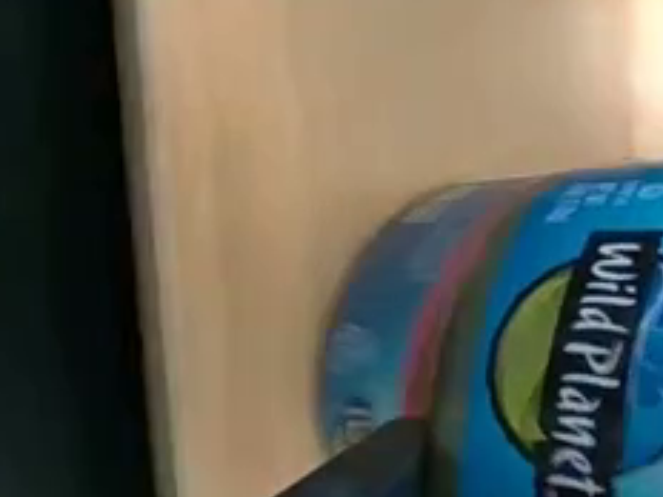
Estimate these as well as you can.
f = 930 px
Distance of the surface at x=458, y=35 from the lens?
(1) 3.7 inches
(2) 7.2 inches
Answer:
2
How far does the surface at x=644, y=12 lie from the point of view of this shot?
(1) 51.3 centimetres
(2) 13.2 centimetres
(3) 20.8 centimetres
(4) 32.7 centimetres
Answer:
3
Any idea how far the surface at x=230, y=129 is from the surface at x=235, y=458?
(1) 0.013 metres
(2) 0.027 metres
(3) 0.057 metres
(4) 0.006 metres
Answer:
3
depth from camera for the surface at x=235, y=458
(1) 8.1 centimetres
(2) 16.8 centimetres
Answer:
2
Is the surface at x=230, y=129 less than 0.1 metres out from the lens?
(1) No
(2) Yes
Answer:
1
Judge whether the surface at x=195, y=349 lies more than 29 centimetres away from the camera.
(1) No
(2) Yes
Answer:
1
